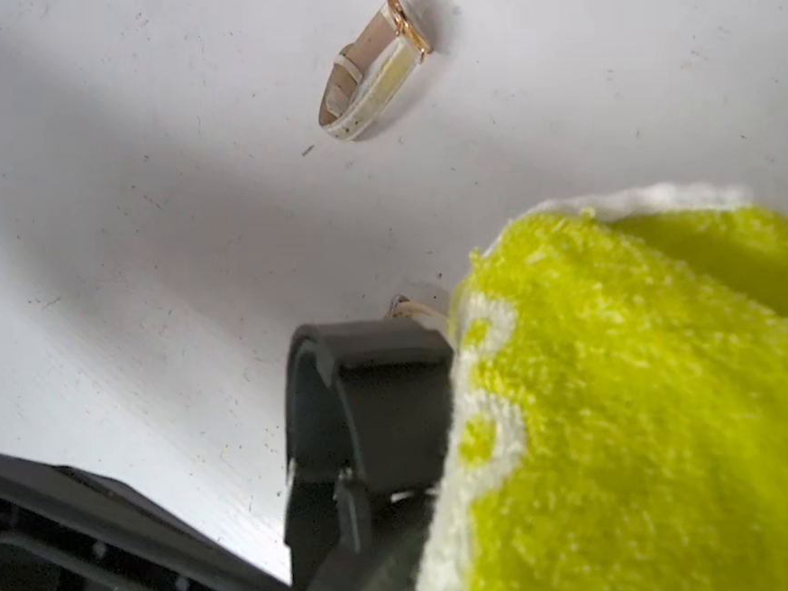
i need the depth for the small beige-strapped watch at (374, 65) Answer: Around 30.9cm.
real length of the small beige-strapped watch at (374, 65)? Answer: Around 6.7cm long.
